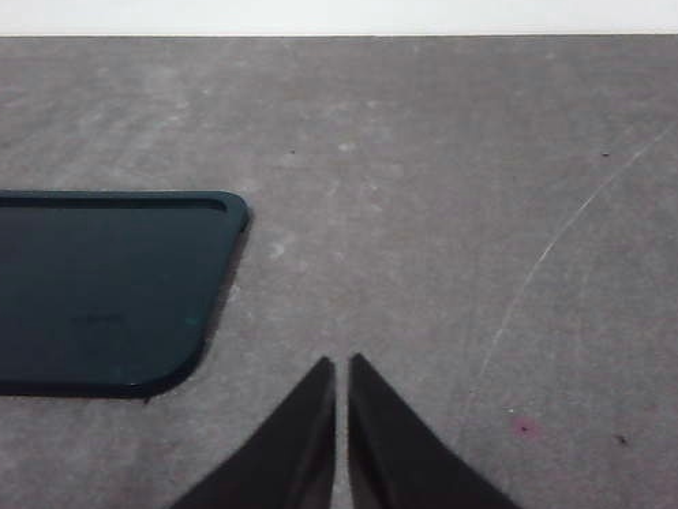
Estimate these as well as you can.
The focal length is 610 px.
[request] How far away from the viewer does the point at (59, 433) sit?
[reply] approximately 25.6 centimetres
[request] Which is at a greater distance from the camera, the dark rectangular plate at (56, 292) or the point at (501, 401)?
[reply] the dark rectangular plate at (56, 292)
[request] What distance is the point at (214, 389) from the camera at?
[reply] approximately 27.2 centimetres
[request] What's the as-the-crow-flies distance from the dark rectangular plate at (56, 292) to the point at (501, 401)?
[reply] approximately 22.8 centimetres
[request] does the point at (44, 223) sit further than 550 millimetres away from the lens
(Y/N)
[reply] N
